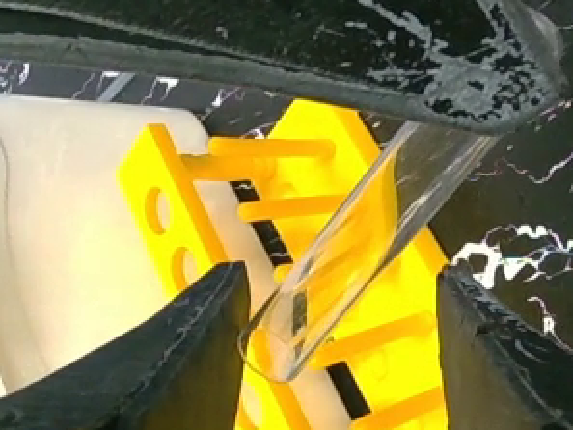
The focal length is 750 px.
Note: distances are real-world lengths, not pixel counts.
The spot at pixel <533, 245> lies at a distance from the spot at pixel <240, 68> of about 23.0 cm.
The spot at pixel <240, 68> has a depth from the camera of 9.7 cm.
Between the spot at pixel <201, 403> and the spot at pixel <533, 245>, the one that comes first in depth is the spot at pixel <201, 403>.
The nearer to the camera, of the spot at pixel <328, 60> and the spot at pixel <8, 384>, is the spot at pixel <328, 60>.
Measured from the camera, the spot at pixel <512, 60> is 9.3 cm away.
